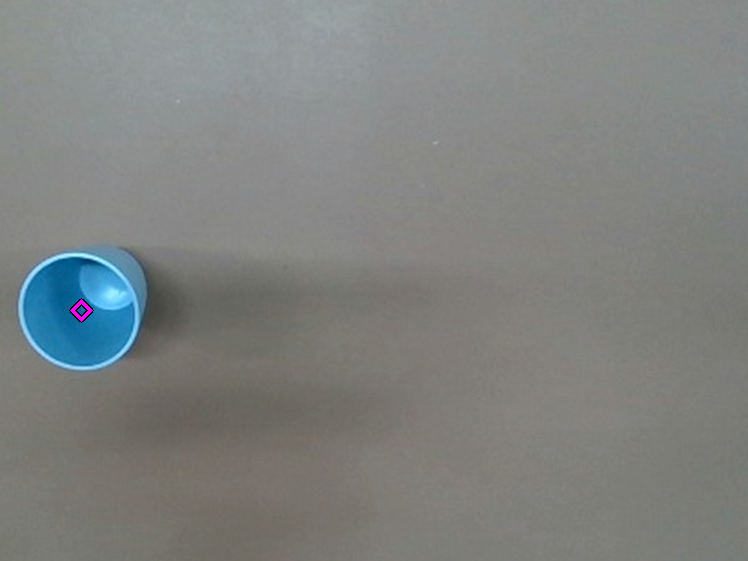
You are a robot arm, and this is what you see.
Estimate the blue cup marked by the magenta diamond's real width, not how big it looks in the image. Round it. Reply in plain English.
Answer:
8cm, roughly.
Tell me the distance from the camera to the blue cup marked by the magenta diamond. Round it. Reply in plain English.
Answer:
The blue cup marked by the magenta diamond sits about 54cm away.
